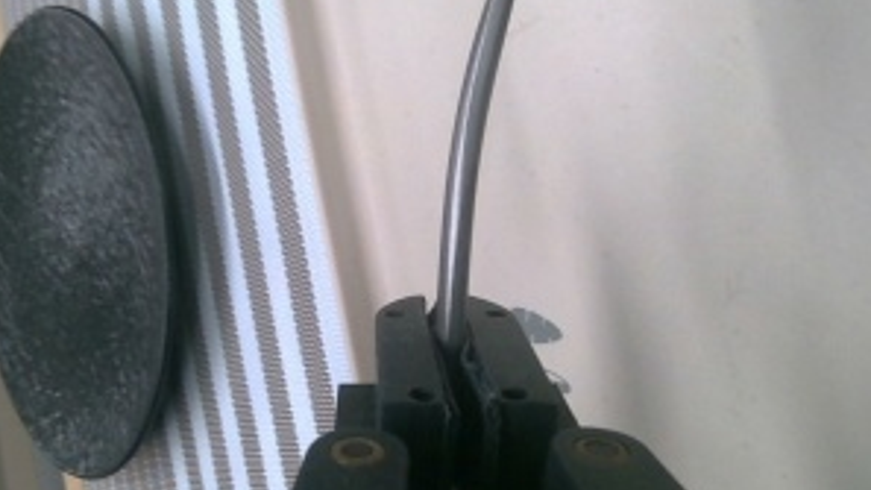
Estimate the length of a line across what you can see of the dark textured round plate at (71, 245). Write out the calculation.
Physical size ≈ 20.1 cm
Edge pixels: (58, 9), (86, 477)
Size in pixels = √((86 − 58)² + (477 − 9)²) = 469 px
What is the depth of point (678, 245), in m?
0.127
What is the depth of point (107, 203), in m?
0.276
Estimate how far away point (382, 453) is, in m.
0.069
